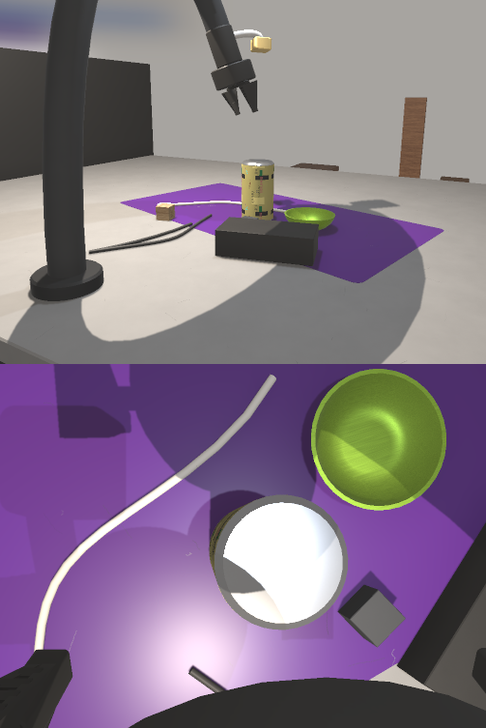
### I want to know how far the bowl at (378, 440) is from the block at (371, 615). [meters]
~0.130 m.

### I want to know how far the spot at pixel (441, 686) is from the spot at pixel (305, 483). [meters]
~0.171 m.

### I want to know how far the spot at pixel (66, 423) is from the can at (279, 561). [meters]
~0.200 m.

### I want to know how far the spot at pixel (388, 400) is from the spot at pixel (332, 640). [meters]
~0.183 m.

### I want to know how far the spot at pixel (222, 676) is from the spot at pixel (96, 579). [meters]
~0.117 m.

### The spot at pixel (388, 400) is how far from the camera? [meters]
~0.334 m.

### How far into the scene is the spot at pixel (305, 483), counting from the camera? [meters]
~0.342 m.

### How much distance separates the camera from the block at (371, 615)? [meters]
~0.321 m.

